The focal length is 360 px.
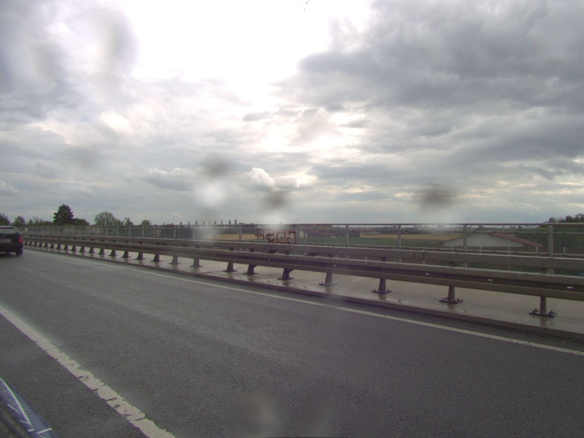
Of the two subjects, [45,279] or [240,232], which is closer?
[45,279]

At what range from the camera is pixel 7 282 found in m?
9.46

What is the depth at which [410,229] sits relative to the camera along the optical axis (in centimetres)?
997

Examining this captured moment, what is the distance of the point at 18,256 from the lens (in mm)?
18345

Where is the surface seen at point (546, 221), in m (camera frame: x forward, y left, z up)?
(7.75, -5.56, -0.04)

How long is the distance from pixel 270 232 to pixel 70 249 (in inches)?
572

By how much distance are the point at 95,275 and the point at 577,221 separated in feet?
40.2

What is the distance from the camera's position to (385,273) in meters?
6.61

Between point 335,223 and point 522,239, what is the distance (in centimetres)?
528

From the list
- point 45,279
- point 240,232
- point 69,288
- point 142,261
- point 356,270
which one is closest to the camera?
point 356,270

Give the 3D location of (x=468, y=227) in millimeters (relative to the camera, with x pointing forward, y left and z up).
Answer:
(8973, -4426, -203)

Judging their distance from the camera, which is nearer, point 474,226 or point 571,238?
point 571,238

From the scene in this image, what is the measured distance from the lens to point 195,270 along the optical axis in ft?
35.2

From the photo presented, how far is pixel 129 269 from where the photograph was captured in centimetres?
1185

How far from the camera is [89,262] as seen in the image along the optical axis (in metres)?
13.8

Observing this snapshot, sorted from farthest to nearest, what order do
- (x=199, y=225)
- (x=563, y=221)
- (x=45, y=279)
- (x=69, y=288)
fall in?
(x=199, y=225) > (x=45, y=279) > (x=69, y=288) > (x=563, y=221)

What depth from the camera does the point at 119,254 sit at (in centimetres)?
1661

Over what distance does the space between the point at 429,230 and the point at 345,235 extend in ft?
8.60

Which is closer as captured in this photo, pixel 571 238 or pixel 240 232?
pixel 571 238

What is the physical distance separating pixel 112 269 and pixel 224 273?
4582 millimetres

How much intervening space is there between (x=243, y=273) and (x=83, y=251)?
13.0 metres

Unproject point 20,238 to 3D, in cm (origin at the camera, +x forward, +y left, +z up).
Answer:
(1619, 1174, -81)

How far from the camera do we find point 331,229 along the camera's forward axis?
1185 cm
